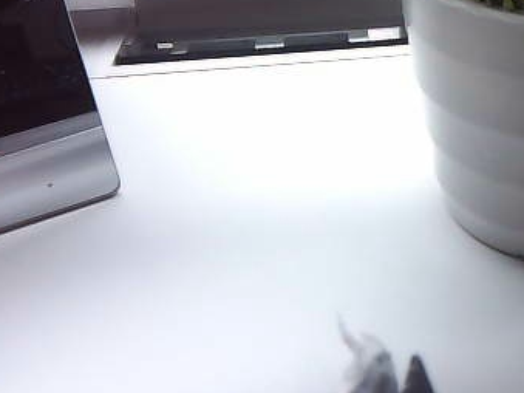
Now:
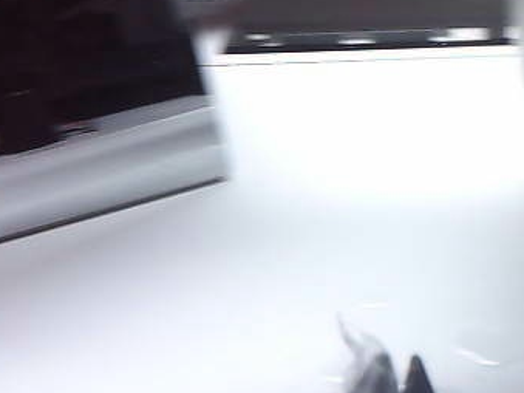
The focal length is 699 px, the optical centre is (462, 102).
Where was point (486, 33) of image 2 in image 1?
[391, 34]
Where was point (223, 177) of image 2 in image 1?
[117, 191]
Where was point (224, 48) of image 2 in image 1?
[116, 59]
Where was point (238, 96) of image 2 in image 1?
[132, 108]
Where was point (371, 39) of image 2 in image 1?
[280, 43]
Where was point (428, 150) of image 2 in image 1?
[332, 153]
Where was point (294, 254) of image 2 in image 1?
[191, 266]
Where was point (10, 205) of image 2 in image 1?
out of view
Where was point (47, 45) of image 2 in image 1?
out of view
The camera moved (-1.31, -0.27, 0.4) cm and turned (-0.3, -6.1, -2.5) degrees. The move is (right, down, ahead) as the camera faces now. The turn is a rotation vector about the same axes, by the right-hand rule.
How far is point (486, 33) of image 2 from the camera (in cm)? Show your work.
Match in image 1: (391, 34)
Lens distortion: small
With the camera's turn undone = (391, 34) rotated by (0.3, 6.1, 2.5) degrees = (469, 29)
Shift in x = 469 - 486 = -17 px
Pixels from centre = 469 - 462 = 7 px
Depth = (focal length * move right - pixels from centre * move ahead) / shift = (699 * (-1.31) - 7 * 0.4) / (-17) = (-915.69 - 2.8) / (-17) = -918.49 / (-17) = 54.0 cm
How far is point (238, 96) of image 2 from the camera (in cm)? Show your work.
Match in image 1: (132, 108)
Lens distortion: small
With the camera's turn undone = (132, 108) rotated by (0.3, 6.1, 2.5) degrees = (219, 92)
Shift in x = 219 - 238 = -19 px
Pixels from centre = 219 - 462 = -243 px
Depth = (focal length * move right - pixels from centre * move ahead) / shift = (699 * (-1.31) - (-243) * 0.4) / (-19) = (-915.69 - (-97.2)) / (-19) = -818.49 / (-19) = 43.1 cm
